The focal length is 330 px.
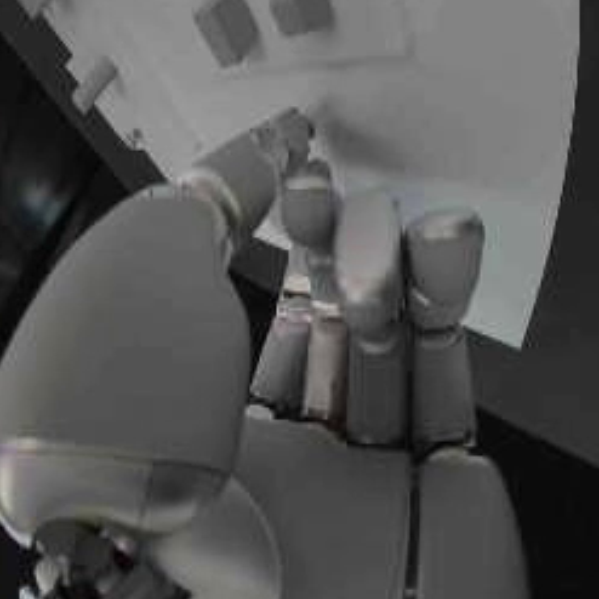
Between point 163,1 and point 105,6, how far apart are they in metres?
0.07

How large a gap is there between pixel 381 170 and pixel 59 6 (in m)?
0.27

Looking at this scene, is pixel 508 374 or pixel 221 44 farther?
pixel 508 374

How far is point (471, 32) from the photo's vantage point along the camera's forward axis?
0.248 feet

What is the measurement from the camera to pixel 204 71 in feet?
0.49

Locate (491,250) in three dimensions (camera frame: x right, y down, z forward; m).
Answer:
(0.089, -0.014, 0.142)

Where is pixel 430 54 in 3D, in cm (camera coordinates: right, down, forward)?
(4.3, -5.8, 8.8)

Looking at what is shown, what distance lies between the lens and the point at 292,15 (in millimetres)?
76

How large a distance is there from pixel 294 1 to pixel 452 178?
0.275 ft

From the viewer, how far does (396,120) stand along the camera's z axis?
0.12 meters

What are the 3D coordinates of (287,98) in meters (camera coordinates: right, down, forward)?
(-0.004, -0.072, 0.138)

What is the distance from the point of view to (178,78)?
16.9 cm

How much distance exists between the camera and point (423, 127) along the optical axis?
11.2cm

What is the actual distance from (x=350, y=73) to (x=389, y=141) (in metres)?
0.03

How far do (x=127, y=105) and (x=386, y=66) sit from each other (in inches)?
8.49

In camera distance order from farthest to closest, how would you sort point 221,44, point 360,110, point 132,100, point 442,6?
1. point 132,100
2. point 360,110
3. point 221,44
4. point 442,6

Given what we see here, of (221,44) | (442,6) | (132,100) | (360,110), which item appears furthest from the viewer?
(132,100)

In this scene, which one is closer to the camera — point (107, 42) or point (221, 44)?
point (221, 44)

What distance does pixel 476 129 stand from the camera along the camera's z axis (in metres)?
0.10

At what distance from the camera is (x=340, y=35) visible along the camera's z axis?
9.1 cm

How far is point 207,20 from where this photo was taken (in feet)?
0.30

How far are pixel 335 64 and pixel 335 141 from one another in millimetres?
38
